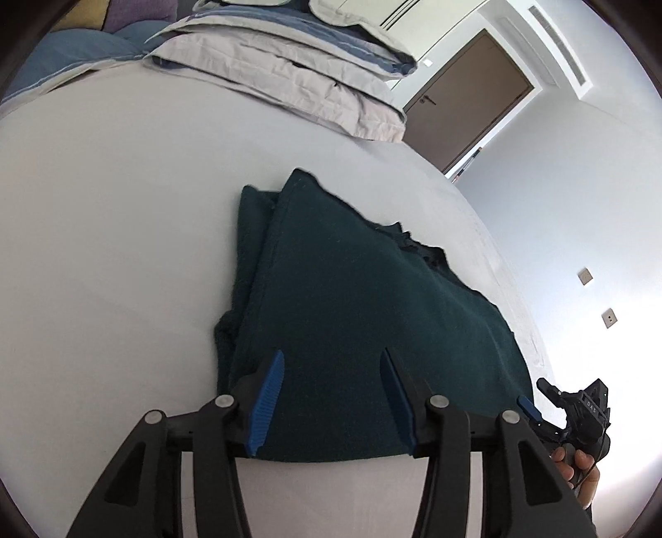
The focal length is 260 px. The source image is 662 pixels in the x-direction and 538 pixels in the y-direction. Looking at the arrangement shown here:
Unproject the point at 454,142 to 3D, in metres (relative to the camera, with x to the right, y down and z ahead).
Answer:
(1.311, -1.509, 2.162)

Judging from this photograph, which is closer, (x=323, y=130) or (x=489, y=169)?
(x=323, y=130)

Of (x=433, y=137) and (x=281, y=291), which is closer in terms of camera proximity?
(x=281, y=291)

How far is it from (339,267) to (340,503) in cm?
18.9

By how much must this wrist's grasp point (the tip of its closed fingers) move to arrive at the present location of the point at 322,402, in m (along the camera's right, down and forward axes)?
(-0.005, 0.041, 0.022)

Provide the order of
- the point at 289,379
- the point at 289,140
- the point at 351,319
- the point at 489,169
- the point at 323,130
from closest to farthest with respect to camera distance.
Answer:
the point at 289,379 < the point at 351,319 < the point at 289,140 < the point at 323,130 < the point at 489,169

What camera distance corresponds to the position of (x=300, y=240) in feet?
0.724

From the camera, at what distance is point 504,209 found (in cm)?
174.3

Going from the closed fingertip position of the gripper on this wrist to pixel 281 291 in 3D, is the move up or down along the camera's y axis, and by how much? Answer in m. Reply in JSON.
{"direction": "up", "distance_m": 0.029}

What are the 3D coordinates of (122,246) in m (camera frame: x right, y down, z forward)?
(-0.150, -0.027, 0.136)

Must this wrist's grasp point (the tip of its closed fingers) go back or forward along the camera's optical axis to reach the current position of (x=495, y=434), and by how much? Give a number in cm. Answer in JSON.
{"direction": "back", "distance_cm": 7.0}

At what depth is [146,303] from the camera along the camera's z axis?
0.130 m

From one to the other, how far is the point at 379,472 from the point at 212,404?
14.5cm

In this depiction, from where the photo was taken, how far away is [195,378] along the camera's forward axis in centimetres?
12.5

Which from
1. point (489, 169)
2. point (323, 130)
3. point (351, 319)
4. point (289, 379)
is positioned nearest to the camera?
point (289, 379)

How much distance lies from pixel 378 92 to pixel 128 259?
67.3cm

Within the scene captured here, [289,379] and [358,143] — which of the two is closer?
[289,379]

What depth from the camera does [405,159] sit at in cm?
86.3

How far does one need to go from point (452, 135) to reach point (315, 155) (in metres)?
2.552

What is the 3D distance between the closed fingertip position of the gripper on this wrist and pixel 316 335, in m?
0.048

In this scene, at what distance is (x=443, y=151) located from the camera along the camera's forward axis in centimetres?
226.0

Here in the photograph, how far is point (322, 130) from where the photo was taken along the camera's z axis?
0.519 metres

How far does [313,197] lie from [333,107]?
0.397m

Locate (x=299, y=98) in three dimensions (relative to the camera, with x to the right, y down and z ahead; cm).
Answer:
(-7.4, -44.3, 48.5)

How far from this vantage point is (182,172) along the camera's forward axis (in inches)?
8.26

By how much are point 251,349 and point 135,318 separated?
77 mm

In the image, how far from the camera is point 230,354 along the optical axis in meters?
0.140
